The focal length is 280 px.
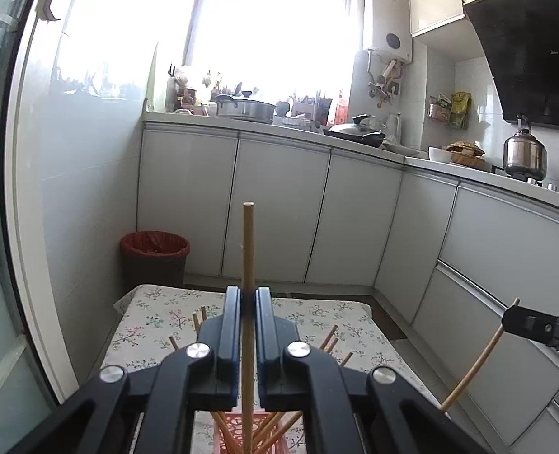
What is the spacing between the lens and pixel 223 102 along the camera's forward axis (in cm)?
104.6

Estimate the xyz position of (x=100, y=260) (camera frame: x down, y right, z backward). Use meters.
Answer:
(0.103, -0.538, -0.711)

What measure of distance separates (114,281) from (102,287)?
114mm

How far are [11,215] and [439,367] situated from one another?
127.8 cm

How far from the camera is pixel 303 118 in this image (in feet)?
4.999

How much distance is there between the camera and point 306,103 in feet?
5.226

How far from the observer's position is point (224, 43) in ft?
4.869

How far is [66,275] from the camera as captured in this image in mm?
504

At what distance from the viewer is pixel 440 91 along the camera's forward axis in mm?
1409

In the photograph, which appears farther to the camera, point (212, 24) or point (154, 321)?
point (212, 24)

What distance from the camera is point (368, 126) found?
1.358m

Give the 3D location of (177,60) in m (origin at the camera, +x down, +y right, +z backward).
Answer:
(-0.968, -0.559, -1.317)

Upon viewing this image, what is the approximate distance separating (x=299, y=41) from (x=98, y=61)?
57.92 inches

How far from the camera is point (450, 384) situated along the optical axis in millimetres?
778

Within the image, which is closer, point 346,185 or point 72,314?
point 72,314

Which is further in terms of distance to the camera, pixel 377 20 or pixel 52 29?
pixel 377 20

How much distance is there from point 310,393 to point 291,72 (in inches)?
73.02
